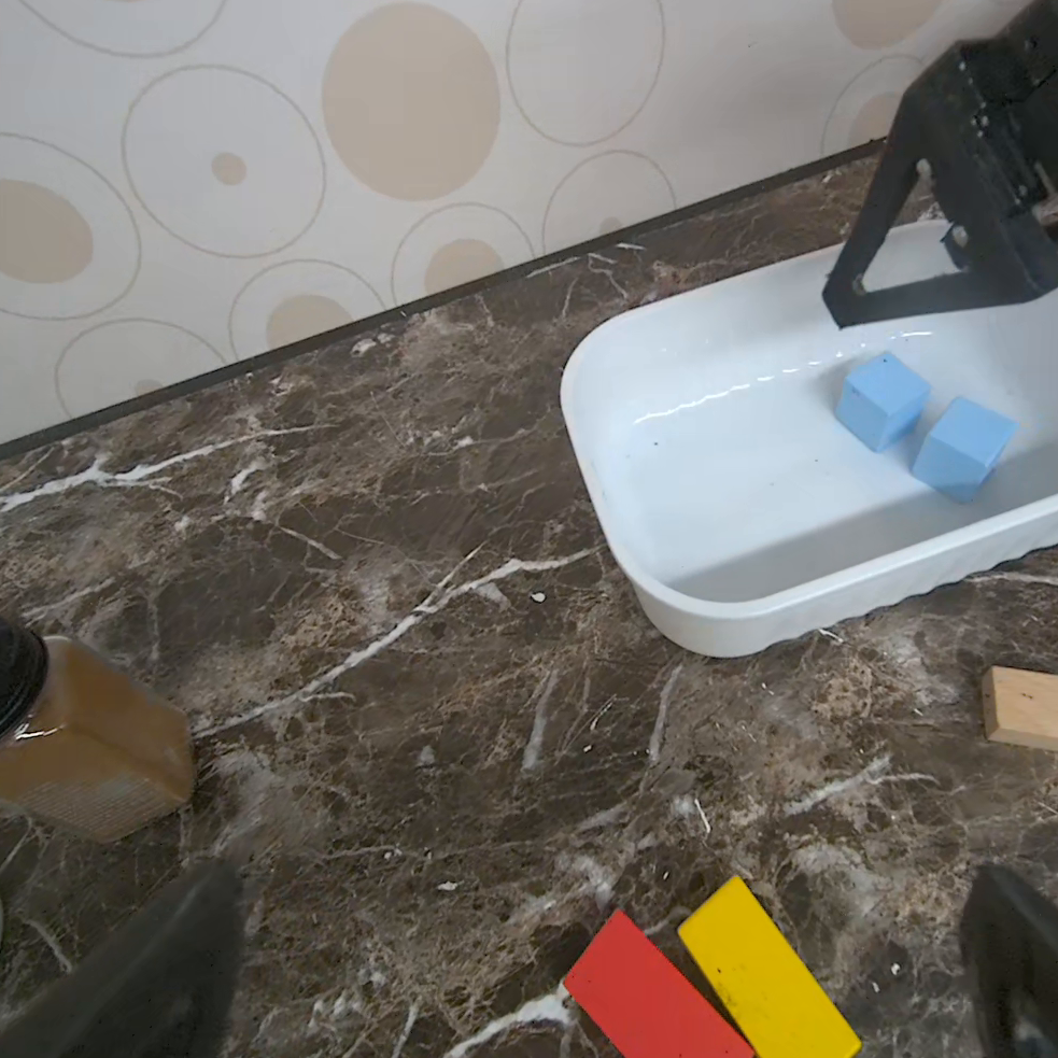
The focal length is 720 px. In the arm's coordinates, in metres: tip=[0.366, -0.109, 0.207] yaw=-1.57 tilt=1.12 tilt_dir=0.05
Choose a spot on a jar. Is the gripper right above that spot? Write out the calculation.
Jar: at (40, 724)
Spot straight below the gripper: (666, 1009)
Error right in the image ≈ -0.204 m
Error up in the image ≈ 0.072 m
Image right, in the arm's axes = (cos(yaw), sin(yaw)) = (cos(-1.57), sin(-1.57)) = (0.001, -1.000)
Image up, in the arm's axes = (-sin(yaw), cos(yaw)) = (1.000, 0.001)
Move = error right × image right + error up × image up = -0.204 × (0.001, -1.000) + 0.072 × (1.000, 0.001) = (0.072, 0.204) m
Goal = tip + move = (0.366, -0.109) + (0.072, 0.204) = (0.438, 0.095) m
Length of the move = √(0.072² + 0.204²) = 0.216 m
Lined up (within 0.02 m)? 0.216 ≥ 0.02, so no
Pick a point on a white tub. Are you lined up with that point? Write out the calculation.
White tub: at (772, 532)
Spot straight below the gripper: (666, 1009)
Error right in the image ≈ 0.060 m
Error up in the image ≈ 0.181 m
Image right, in the arm's axes = (cos(yaw), sin(yaw)) = (cos(-1.57), sin(-1.57)) = (0.001, -1.000)
Image up, in the arm's axes = (-sin(yaw), cos(yaw)) = (1.000, 0.001)
Move = error right × image right + error up × image up = 0.060 × (0.001, -1.000) + 0.181 × (1.000, 0.001) = (0.181, -0.060) m
Goal = tip + move = (0.366, -0.109) + (0.181, -0.060) = (0.547, -0.169) m
Length of the move = √(0.181² + (-0.060)²) = 0.191 m
Lined up (within 0.02 m)? 0.191 ≥ 0.02, so no
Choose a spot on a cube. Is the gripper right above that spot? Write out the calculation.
Cube: at (886, 393)
Spot straight below the gripper: (666, 1009)
Error right in the image ≈ 0.121 m
Error up in the image ≈ 0.233 m
Image right, in the arm's axes = (cos(yaw), sin(yaw)) = (cos(-1.57), sin(-1.57)) = (0.001, -1.000)
Image up, in the arm's axes = (-sin(yaw), cos(yaw)) = (1.000, 0.001)
Move = error right × image right + error up × image up = 0.121 × (0.001, -1.000) + 0.233 × (1.000, 0.001) = (0.233, -0.121) m
Goal = tip + move = (0.366, -0.109) + (0.233, -0.121) = (0.599, -0.230) m
Length of the move = √(0.233² + (-0.121)²) = 0.263 m
Lined up (within 0.02 m)? 0.263 ≥ 0.02, so no
